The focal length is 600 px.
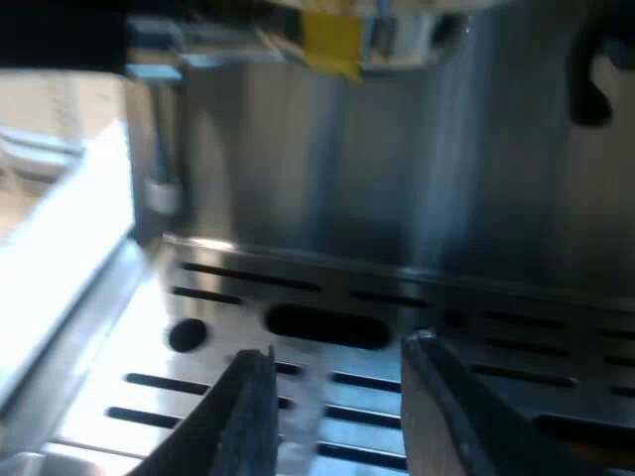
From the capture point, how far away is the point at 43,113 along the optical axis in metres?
0.316

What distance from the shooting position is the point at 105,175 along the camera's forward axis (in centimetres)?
33.8

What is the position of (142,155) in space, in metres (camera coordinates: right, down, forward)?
(-0.082, -0.042, 0.270)

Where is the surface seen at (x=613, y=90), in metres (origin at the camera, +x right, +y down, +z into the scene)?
(0.102, -0.057, 0.218)

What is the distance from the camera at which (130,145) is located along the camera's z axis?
0.269 metres

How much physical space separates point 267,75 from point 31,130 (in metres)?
0.154

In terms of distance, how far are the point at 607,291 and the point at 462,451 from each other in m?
0.220

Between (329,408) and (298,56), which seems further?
(329,408)

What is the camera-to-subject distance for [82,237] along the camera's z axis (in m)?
0.298

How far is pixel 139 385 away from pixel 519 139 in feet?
0.567

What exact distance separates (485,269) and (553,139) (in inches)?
2.76

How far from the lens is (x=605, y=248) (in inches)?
10.26

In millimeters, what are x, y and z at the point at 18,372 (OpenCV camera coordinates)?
(-119, 48, 237)

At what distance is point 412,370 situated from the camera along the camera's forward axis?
110 millimetres

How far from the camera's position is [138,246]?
11.58 inches

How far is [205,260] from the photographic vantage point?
28.6cm

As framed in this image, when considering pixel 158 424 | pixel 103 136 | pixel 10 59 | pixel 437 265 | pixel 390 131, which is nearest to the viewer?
pixel 10 59

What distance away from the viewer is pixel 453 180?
0.829ft

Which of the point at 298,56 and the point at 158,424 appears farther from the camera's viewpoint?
the point at 158,424

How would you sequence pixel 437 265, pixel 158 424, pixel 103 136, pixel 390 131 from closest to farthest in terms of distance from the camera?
1. pixel 158 424
2. pixel 390 131
3. pixel 437 265
4. pixel 103 136

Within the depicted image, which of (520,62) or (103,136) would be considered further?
(103,136)

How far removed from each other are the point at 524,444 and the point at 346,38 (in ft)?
0.344

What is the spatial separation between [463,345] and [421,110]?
98mm
